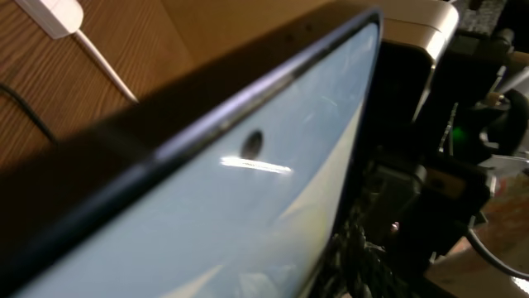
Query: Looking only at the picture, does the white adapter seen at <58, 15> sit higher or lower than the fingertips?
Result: Higher.
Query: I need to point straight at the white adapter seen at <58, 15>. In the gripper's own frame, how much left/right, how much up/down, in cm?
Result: Left: 23.0 cm, up: 7.6 cm.
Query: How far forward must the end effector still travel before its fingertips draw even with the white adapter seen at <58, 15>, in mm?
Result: About 260 mm.
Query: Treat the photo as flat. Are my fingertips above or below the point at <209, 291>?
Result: Above.
